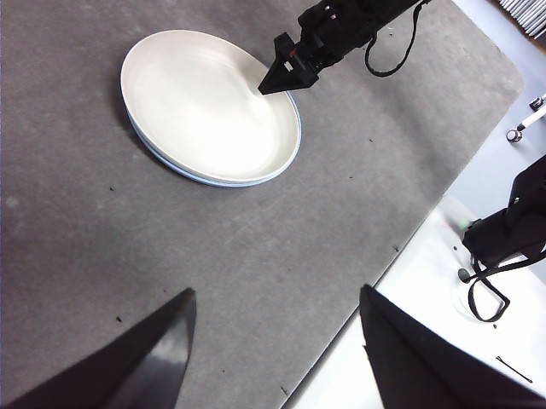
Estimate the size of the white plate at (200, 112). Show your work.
Physical size ≈ 20.9 cm
Opposite edges: (140, 41), (275, 176)
Size in pixels = √((275 − 140)² + (176 − 41)²) = 191 px
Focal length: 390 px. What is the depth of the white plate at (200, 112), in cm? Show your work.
Distance = focal length × physical size / size in pixels = 390 × 20.9 / 191 = 42.7 cm
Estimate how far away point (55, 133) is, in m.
0.372
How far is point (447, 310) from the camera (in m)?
0.467
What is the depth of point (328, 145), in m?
0.514
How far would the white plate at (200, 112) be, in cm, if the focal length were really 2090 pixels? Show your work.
Distance = focal length × physical size / size in pixels = 2090 × 20.9 / 191 = 228.7 cm
